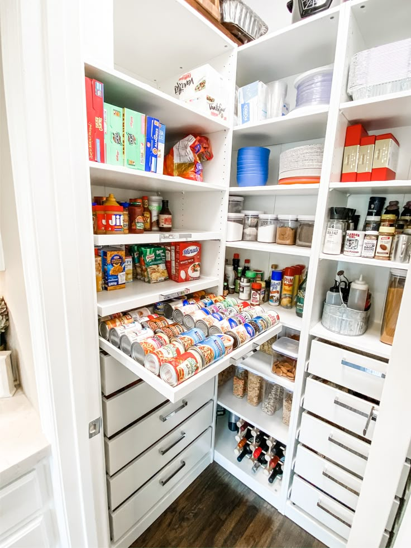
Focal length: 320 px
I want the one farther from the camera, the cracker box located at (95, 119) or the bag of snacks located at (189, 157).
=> Looks like the bag of snacks.
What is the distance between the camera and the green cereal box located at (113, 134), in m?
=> 1.144m.
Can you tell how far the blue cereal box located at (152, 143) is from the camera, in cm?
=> Roughly 126.4cm from the viewpoint.
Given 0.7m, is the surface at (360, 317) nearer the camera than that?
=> No.
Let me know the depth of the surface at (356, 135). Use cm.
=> Roughly 130.4cm from the viewpoint.
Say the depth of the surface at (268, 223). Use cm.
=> Estimated at 167.6cm.
